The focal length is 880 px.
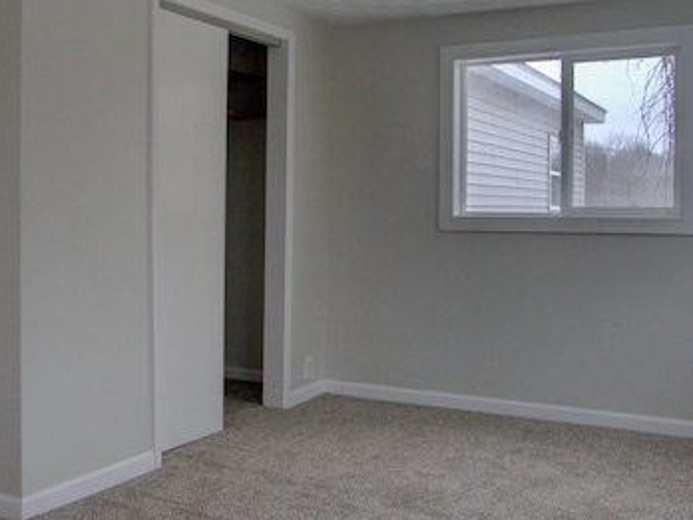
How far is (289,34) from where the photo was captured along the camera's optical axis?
4892 mm

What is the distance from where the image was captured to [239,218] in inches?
231

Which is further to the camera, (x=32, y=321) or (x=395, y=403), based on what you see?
(x=395, y=403)

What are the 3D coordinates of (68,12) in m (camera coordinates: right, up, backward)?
(-1.08, 0.96, -3.28)

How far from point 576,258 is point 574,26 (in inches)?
48.6

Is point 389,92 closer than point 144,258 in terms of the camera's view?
No

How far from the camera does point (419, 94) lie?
17.0 feet

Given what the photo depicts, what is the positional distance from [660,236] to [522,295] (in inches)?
30.2

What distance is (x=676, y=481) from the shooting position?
155 inches

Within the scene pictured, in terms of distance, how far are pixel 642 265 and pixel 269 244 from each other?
197 centimetres

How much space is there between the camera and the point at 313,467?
155 inches

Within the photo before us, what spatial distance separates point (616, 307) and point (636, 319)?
0.36 ft

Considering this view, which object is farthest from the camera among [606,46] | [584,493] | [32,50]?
[606,46]

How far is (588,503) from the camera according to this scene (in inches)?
142

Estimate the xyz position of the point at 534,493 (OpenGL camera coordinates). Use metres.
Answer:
(0.75, -0.93, -3.70)

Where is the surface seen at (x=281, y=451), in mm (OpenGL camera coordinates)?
(-310, -897, -4175)

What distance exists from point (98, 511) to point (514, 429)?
7.63 ft

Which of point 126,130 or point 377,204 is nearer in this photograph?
point 126,130

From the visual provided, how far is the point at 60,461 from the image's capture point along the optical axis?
10.9 ft

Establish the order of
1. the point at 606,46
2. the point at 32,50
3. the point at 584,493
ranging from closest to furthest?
the point at 32,50 → the point at 584,493 → the point at 606,46

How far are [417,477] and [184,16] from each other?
2.38 m

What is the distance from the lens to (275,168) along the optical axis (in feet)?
16.3

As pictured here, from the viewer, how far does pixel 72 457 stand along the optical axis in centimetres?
339
